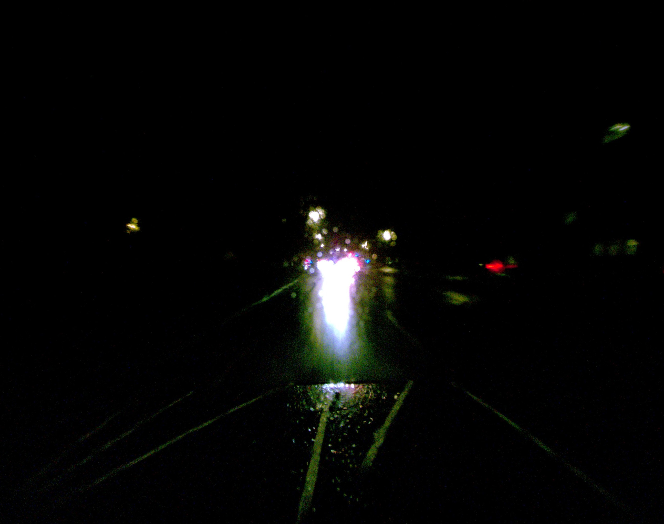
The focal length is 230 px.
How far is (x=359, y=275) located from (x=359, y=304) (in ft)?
57.7

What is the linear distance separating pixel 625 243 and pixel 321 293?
30.9 metres

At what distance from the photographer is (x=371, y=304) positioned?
8952mm

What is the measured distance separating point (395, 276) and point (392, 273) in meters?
3.87

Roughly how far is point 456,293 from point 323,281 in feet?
36.3

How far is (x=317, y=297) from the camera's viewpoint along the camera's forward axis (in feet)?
37.6

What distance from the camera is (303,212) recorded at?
19.4 m

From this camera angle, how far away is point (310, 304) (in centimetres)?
950

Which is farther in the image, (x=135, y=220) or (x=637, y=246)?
(x=637, y=246)

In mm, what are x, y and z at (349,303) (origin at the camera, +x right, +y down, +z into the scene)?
(639, 1563, 9428)

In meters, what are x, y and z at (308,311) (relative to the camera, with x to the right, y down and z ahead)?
(-0.85, 1.62, 8.08)

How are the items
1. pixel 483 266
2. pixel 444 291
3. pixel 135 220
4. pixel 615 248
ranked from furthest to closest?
pixel 615 248, pixel 483 266, pixel 135 220, pixel 444 291

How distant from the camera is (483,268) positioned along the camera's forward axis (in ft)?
59.7

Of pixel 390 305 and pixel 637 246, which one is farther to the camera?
pixel 637 246

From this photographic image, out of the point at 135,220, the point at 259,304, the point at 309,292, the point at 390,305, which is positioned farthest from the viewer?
the point at 135,220

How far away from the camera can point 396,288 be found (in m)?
13.5

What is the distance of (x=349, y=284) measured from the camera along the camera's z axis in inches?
672

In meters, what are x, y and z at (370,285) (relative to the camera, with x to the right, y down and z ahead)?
(2.53, 1.43, 15.78)

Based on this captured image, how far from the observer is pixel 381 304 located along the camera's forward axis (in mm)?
9071

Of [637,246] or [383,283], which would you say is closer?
[383,283]

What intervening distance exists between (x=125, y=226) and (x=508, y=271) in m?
26.7

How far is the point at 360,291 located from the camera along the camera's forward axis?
512 inches

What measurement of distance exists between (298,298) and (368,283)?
8035 millimetres
